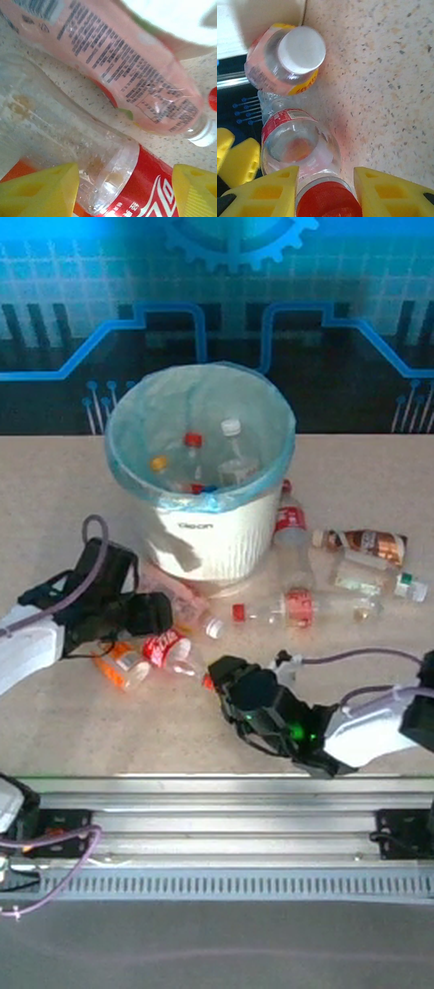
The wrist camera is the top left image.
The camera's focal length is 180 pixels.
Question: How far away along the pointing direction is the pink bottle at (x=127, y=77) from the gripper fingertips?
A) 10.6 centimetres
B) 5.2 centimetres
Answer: B

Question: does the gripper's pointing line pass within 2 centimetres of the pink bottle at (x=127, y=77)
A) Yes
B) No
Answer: B

